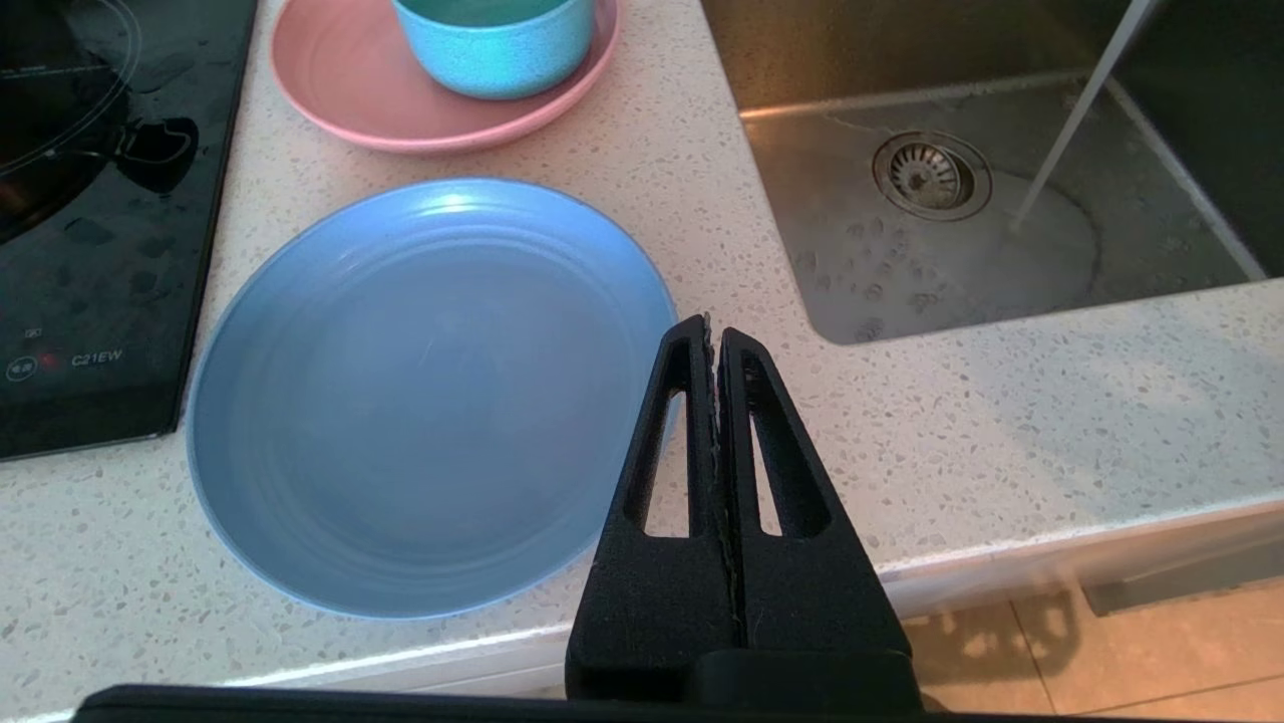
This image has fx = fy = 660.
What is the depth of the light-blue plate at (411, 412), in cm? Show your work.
Real size ≈ 20.4 cm
Opposite edges: (339, 612), (497, 178)
Apparent size = √((497 - 339)² + (612 - 178)²) = 462 px
Depth = focal length × real size / apparent size = 660 × 20.4 / 462 = 29.1 cm
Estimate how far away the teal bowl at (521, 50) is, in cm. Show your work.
Real size ≈ 9.5 cm
Opposite edges: (412, 50), (587, 50)
Apparent size = 587 - 412 = 175 px
Depth = focal length × real size / apparent size = 660 × 9.5 / 175 = 35.8 cm
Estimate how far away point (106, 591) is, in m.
0.261
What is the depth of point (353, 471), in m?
0.278
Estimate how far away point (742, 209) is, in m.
0.350
